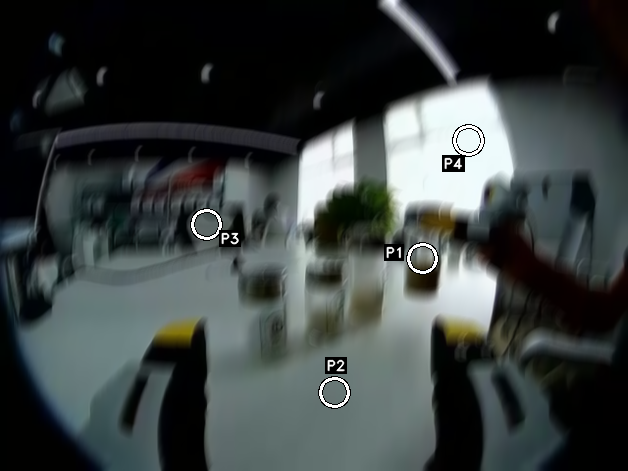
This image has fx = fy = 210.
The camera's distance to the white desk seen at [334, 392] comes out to 5 inches.
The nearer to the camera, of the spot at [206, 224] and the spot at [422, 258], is the spot at [422, 258].
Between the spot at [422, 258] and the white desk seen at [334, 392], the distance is 8 inches.
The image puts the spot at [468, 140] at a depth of 68 inches.
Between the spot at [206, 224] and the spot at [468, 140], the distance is 105 inches.
